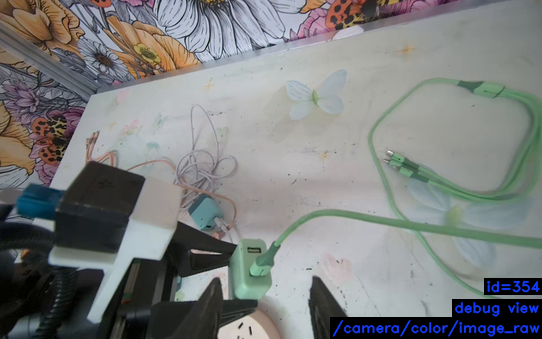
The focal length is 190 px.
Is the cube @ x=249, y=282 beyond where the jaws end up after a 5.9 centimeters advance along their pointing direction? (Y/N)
N.
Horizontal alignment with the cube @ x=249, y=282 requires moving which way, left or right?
left
